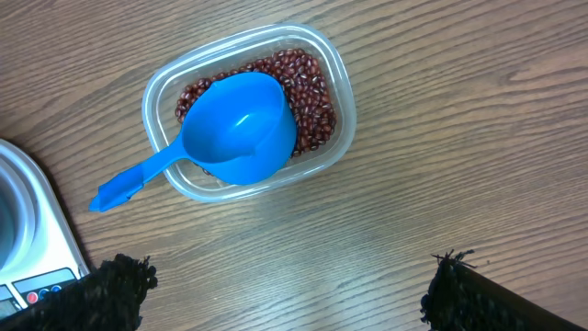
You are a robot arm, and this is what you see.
Q: From the camera's viewpoint, is point x=394, y=73 closer in than point x=283, y=138? Yes or no?
A: no
Q: Estimate depth: point x=159, y=260. (Unit: inches)
A: 13.0in
Q: Guess how far point x=127, y=26 is from the lens. (Unit: inches)
A: 11.3in
Q: So how far is point x=394, y=73 from point x=26, y=153 (inches)?
A: 15.3in
